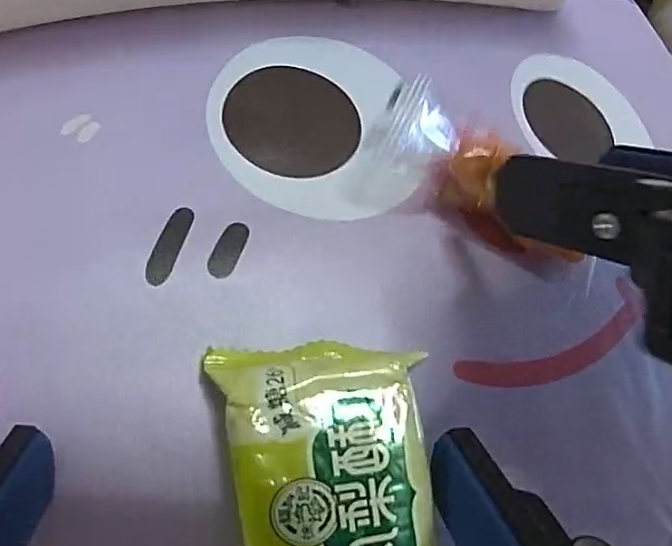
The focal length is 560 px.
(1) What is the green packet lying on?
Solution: A light purple surface
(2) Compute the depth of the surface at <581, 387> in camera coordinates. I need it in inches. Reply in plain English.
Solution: The surface at <581, 387> sits 5.8 inches from the camera.
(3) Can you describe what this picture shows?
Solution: A robot gripper's open jaws are around a green snack packet on a purple surface with a cartoon face, while another black gripper holds an orange-red item in clear wrapping.
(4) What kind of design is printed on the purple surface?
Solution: It has a cartoon face with big dark eyes and a red curved smile.
